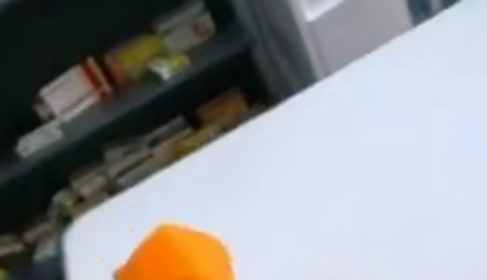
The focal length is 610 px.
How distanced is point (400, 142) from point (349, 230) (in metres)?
0.096

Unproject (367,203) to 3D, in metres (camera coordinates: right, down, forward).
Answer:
(0.089, 0.046, 0.445)

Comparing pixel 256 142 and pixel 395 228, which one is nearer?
pixel 395 228

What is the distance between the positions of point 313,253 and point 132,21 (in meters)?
1.465

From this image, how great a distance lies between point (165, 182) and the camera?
1.899ft

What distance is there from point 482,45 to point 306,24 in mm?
1058

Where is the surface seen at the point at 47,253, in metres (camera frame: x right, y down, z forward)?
(-0.607, 0.346, 1.812)

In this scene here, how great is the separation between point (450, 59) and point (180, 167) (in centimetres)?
25.9

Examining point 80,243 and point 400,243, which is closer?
point 400,243

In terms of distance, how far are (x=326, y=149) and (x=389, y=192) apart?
0.085 m

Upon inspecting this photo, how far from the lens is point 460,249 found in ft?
1.238

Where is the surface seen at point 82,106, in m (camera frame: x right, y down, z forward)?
(-0.457, -0.092, 1.718)

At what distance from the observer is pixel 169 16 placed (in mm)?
1765

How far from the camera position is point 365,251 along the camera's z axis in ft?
1.334

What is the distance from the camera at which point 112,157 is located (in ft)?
6.120

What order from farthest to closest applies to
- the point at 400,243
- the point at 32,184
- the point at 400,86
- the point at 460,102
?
the point at 32,184
the point at 400,86
the point at 460,102
the point at 400,243

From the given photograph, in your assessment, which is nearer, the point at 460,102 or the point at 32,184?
the point at 460,102

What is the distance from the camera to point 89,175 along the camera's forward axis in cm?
184.9

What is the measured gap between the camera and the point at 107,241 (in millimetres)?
537

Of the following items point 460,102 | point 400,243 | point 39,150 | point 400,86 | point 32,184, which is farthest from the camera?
point 32,184

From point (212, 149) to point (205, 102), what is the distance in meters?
1.374

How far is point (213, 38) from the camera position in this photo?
68.88 inches

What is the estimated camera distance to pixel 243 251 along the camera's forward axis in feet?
1.492
